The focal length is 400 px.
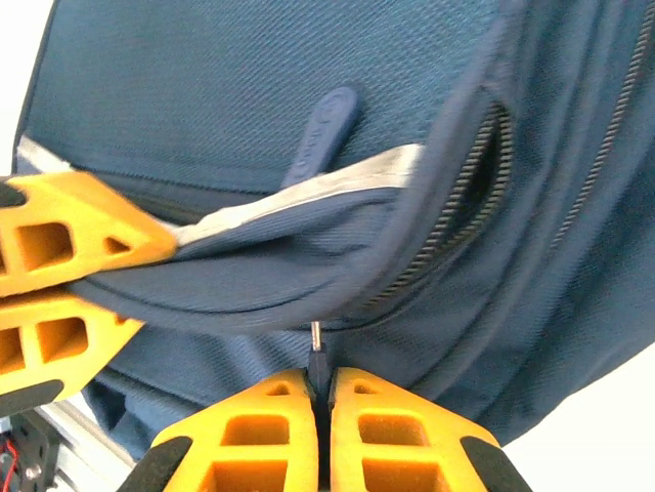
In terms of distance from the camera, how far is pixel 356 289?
7.2 centimetres

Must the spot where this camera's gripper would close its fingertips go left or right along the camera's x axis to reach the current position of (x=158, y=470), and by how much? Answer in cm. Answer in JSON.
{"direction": "left", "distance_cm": 2.3}

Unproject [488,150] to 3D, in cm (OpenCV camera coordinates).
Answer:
(3.0, -1.7, 7.5)

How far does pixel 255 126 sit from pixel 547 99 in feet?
0.227

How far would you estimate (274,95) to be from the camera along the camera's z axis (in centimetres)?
10.6

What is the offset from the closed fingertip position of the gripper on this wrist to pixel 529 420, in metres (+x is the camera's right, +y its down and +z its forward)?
(0.050, 0.010, 0.005)

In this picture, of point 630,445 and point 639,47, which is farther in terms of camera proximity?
point 630,445

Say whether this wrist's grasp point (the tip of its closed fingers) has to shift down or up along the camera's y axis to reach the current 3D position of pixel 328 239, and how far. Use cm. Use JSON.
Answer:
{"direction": "up", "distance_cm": 3.5}

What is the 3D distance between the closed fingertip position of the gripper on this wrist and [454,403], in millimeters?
34

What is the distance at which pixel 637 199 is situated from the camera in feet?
0.285

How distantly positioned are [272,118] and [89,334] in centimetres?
7.1

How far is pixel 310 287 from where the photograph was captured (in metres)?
0.075

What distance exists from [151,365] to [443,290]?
0.308ft

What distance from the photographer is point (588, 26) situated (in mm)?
82

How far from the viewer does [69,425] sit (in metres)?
0.351

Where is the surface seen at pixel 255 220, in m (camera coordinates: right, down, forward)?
(-0.016, -0.005, 0.093)

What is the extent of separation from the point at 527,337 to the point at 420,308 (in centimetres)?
3.1

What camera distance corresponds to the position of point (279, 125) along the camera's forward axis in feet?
0.340

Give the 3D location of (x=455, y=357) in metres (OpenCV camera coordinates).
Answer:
(0.030, 0.026, 0.091)

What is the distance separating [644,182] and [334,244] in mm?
68

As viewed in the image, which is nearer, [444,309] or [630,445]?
[444,309]

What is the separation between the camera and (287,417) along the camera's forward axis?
0.070 metres

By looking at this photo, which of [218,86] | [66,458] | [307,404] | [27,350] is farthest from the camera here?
[66,458]

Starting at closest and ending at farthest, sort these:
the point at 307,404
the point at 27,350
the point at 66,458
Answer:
the point at 307,404 → the point at 27,350 → the point at 66,458

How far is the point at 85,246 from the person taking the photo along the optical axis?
0.308ft

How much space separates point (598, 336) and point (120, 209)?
12.2 centimetres

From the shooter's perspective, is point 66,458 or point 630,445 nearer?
point 630,445
